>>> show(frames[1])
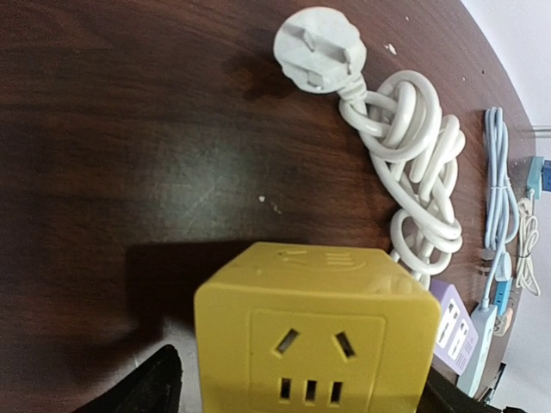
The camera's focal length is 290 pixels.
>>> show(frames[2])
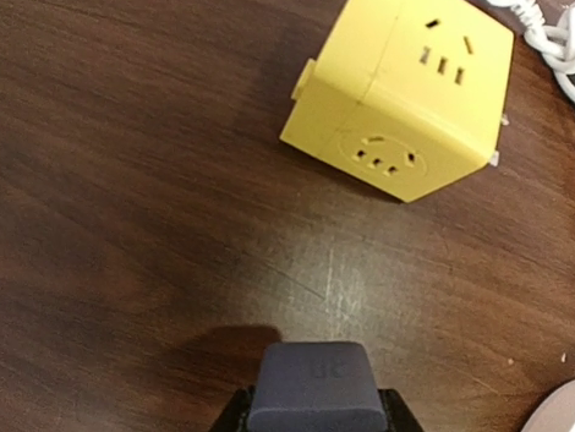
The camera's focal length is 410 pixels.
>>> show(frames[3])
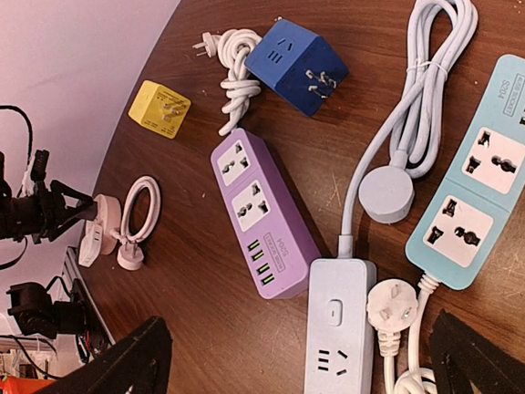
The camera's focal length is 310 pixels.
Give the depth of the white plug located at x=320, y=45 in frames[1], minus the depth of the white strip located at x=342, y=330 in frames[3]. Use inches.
-3.7 inches.
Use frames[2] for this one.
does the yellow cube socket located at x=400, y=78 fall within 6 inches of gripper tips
Yes.
